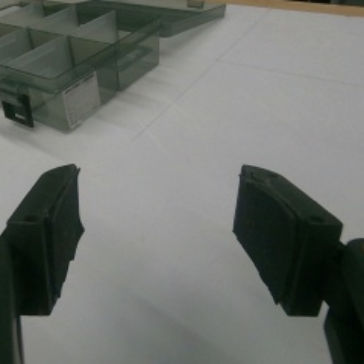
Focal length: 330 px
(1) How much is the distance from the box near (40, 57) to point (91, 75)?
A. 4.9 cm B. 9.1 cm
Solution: A
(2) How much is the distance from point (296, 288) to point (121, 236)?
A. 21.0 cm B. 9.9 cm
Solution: B
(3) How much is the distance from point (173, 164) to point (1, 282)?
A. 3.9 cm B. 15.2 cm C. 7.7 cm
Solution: B
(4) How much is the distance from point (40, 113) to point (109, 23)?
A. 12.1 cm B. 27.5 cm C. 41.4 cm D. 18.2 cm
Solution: A
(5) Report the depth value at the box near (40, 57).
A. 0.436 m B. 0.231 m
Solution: B
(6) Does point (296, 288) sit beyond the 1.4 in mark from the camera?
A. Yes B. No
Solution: A
